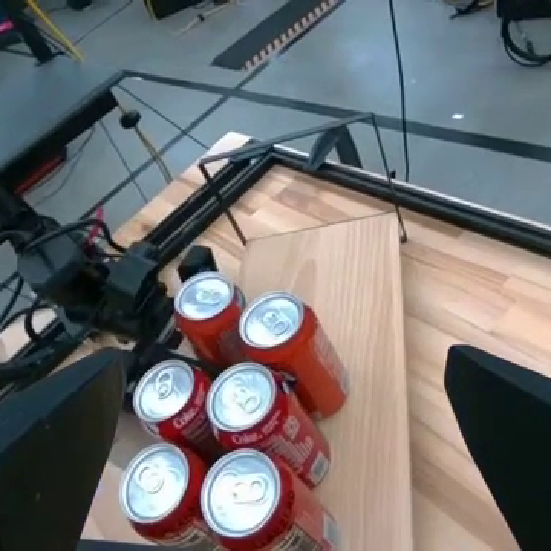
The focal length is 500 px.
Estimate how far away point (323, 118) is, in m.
2.44
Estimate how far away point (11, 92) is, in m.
1.29
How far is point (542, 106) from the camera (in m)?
1.86
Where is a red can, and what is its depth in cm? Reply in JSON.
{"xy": [164, 473], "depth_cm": 34.5}
